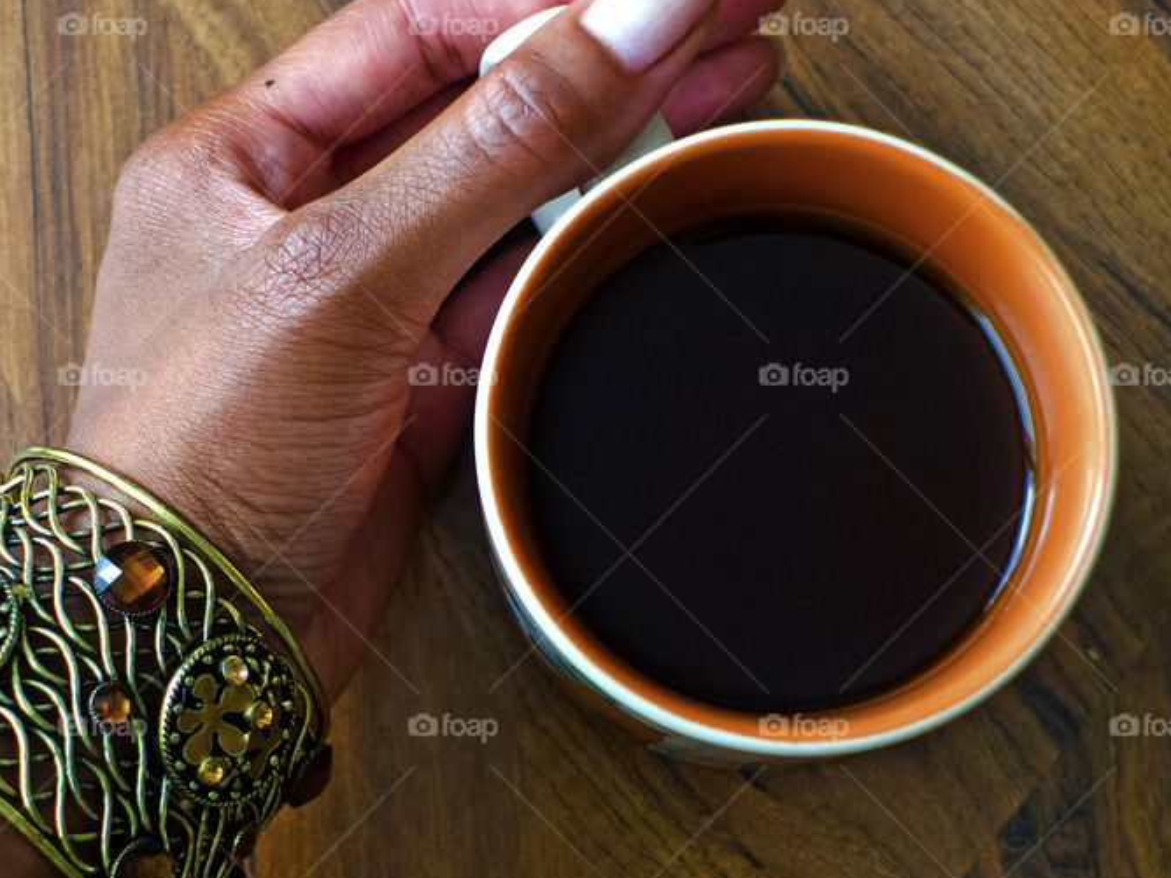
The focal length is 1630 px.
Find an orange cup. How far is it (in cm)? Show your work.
Position in the image: (905, 219)
Opposite edges: (626, 167), (1021, 666)
Size in pixels = √((1021 − 626)² + (666 − 167)²) = 636 px
Physical size ≈ 8.8 cm
Distance = focal length × physical size ÷ size in pixels = 1630 × 8.8 ÷ 636 = 22.6 cm
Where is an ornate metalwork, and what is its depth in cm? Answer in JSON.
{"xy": [90, 696], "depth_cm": 23.5}
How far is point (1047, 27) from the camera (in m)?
0.293
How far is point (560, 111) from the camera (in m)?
0.236
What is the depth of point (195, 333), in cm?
26.1
